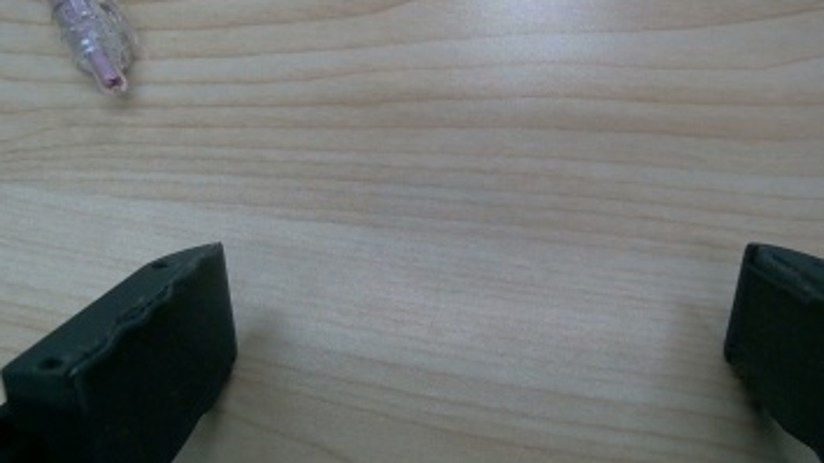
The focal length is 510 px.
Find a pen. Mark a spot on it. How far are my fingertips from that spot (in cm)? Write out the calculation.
Where the fingertips would meet: at (476, 259), depth ≈ 11.2 cm
Pen: at (96, 31), depth ≈ 12.4 cm
Ahead = object depth − fingertip depth = 12.4 − 11.2 = 1.2 cm
Right of the fingertips ≈ -9.3 cm
Down from the fingertips ≈ -5.6 cm
Distance = √(ahead² + right² + down²) = √(1.2² + (-9.3)² + (-5.6)²) = 10.9 cm
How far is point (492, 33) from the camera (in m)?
0.135
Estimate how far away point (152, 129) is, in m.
0.121
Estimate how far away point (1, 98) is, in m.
0.125
